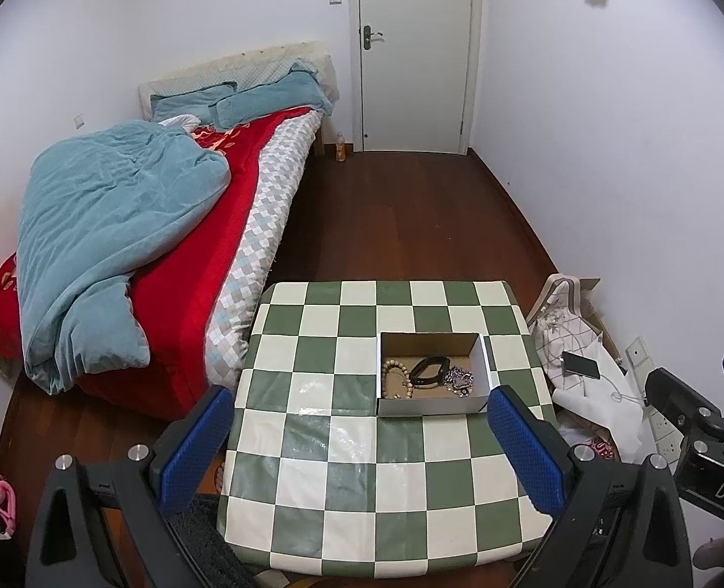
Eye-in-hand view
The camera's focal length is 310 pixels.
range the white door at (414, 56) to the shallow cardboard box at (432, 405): 2251 millimeters
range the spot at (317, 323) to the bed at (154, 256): 453 millimeters
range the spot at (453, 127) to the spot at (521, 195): 962 millimeters
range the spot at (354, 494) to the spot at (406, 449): 108 millimeters
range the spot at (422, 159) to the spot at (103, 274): 2232 millimeters
